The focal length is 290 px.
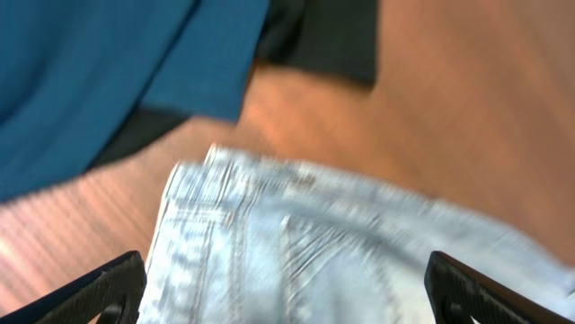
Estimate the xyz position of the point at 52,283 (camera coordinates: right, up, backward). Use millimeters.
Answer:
(-174, -89, -213)

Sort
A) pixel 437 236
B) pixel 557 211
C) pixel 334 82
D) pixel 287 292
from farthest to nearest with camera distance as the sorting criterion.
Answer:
1. pixel 557 211
2. pixel 437 236
3. pixel 334 82
4. pixel 287 292

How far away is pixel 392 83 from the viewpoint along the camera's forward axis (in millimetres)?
322

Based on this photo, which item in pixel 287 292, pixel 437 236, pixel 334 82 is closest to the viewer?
pixel 287 292

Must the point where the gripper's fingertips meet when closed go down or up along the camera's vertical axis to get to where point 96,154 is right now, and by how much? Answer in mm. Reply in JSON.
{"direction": "up", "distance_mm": 40}

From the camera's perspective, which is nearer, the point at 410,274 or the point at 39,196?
the point at 39,196

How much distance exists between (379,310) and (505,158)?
253 mm

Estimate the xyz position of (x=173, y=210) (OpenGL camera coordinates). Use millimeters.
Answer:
(-94, -39, -240)

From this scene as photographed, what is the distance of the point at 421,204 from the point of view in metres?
0.323

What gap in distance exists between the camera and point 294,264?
0.876 ft

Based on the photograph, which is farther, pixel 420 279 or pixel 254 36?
pixel 420 279

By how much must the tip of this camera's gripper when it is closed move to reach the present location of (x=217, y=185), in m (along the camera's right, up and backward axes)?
(-0.059, 0.014, -0.156)

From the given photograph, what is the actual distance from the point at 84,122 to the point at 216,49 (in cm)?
11.4

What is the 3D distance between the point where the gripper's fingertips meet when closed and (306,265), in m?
0.188

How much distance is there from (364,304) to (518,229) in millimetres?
240

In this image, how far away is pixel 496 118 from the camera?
370 millimetres

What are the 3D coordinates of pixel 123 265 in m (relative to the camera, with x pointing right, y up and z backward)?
(-0.047, -0.030, -0.083)

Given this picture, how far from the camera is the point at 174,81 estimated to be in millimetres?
232

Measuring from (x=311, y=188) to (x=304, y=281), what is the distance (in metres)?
0.086

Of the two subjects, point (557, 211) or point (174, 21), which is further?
point (557, 211)

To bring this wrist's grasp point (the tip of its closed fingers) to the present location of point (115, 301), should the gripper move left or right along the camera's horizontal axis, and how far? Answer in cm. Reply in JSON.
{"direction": "left", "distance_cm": 4.7}

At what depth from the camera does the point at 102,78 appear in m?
0.214

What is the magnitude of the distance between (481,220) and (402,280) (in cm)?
13.3

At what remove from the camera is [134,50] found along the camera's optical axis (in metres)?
0.221

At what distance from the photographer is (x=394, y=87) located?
12.72 inches

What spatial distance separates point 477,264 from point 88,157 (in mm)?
414

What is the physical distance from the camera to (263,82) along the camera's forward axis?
0.903 feet
